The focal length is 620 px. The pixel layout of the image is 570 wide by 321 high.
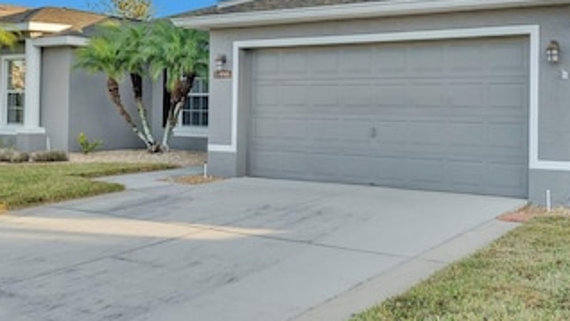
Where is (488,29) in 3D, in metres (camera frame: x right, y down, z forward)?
(2.85, -1.82, 8.37)

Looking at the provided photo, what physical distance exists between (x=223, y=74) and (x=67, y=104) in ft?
19.9

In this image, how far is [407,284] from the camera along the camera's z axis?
495 centimetres

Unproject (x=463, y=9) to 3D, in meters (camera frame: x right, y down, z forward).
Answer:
(2.52, -2.12, 8.45)

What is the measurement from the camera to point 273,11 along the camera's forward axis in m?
10.1

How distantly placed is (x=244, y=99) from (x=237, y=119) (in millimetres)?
373

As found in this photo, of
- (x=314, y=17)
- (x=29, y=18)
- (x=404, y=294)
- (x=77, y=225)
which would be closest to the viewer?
(x=404, y=294)

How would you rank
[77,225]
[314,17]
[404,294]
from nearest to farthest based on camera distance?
[404,294] < [77,225] < [314,17]

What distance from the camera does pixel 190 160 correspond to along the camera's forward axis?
45.4ft

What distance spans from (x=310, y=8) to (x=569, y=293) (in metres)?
6.54

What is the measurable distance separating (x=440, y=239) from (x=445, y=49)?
362 centimetres

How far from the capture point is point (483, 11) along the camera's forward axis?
8381 millimetres

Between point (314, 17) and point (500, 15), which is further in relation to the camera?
point (314, 17)

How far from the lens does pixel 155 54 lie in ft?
42.9

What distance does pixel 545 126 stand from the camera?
7.96m

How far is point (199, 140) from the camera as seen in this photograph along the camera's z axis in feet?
50.0

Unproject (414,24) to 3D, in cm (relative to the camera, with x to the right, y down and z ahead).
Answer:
(194, -203, 903)

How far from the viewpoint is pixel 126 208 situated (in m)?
8.51

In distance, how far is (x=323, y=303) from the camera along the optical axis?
463 cm

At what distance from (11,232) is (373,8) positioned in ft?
18.2

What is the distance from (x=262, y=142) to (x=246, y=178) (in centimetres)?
68

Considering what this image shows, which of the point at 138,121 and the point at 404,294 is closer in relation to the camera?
the point at 404,294
